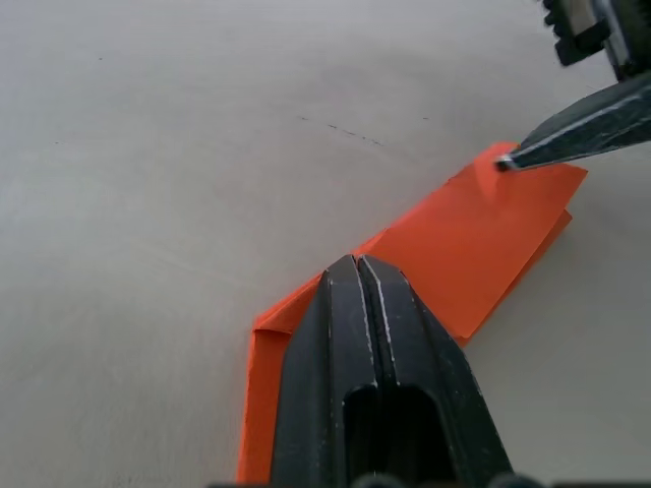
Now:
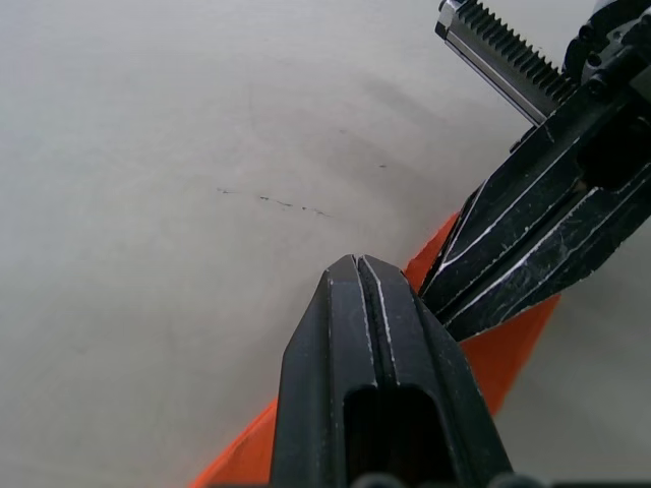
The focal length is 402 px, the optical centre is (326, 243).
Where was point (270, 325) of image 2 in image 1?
[316, 192]
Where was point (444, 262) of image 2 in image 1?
moved
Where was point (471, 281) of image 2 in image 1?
moved
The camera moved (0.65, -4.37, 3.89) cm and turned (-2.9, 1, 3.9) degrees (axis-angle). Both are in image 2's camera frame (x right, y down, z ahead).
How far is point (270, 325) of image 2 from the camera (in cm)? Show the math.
Match in image 1: (316, 192)
Lens distortion: small
With the camera's turn undone = (316, 192) rotated by (2.9, -1, -3.9) degrees = (305, 172)
Parallax in y = 172 - 325 = -153 px
Pixels from centre = 172 - 243 = -71 px
Depth = (focal length * move down - pixels from centre * move ahead) / parallax = (402 * (-4.37) - (-71) * 3.89) / (-153) = (-1756.74 - (-276.19)) / (-153) = -1480.55 / (-153) = 9.7 cm
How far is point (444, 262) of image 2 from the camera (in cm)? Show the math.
Match in image 1: it moved, so can't triangulate
Estimated depth ≈ 9.2 cm
